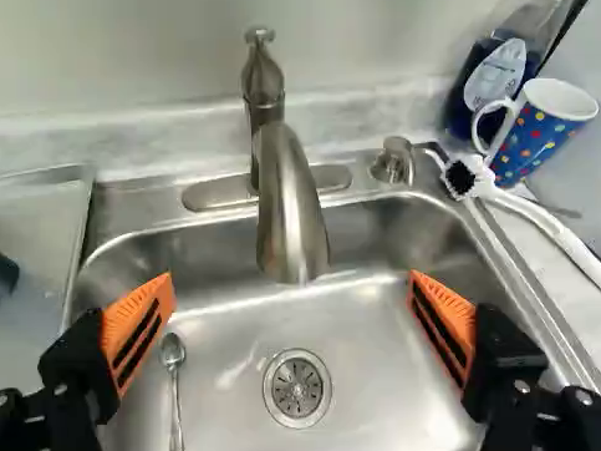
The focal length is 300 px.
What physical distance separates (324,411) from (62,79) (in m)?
0.620

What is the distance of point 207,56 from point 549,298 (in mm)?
542

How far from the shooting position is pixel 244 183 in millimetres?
453

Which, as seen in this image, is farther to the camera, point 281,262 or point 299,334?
point 299,334

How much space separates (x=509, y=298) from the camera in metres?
0.396

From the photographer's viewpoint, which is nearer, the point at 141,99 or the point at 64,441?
the point at 64,441

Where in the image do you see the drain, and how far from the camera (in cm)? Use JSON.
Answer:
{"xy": [296, 388], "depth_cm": 52.3}

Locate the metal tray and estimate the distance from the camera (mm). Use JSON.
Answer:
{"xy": [15, 329], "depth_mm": 327}

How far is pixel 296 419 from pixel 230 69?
1.800 ft

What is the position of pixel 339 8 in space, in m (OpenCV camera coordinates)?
(0.049, -0.279, 0.370)

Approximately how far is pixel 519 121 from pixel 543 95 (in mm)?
45

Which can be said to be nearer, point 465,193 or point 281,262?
point 281,262

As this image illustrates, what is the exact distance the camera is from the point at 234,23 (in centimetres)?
35.6

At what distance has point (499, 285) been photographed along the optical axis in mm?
407

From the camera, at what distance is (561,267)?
1.374 feet

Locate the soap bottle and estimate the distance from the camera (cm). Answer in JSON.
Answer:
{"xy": [497, 74], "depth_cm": 41.4}

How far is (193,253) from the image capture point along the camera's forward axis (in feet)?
1.541

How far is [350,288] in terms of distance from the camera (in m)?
0.604

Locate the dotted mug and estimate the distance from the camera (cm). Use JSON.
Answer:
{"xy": [544, 130], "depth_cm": 38.6}

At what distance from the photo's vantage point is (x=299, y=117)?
466 mm

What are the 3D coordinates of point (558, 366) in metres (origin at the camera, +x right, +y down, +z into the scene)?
(0.290, 0.159, 0.350)
